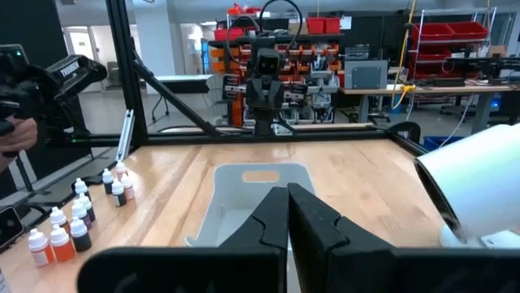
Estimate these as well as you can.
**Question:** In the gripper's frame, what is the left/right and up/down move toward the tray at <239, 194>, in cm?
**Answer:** It's 4.6 centimetres left and 16.3 centimetres down in the gripper's frame.

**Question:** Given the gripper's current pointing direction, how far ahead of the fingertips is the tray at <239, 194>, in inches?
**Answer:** 10.8 inches from the fingertips.

